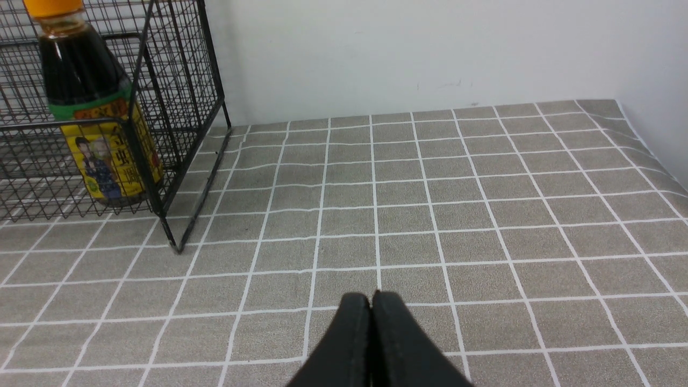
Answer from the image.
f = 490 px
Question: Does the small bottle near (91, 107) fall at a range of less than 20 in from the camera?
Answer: Yes.

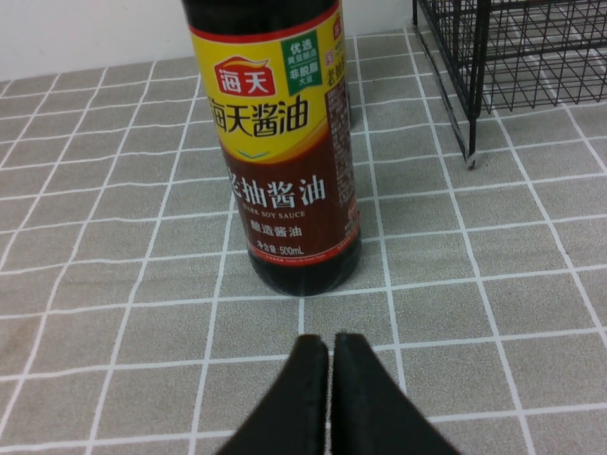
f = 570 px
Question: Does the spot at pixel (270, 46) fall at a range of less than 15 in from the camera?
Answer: Yes.

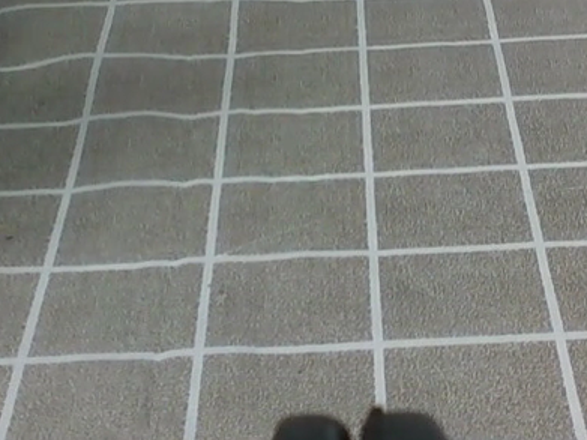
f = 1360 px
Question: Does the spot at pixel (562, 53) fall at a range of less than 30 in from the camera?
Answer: Yes.

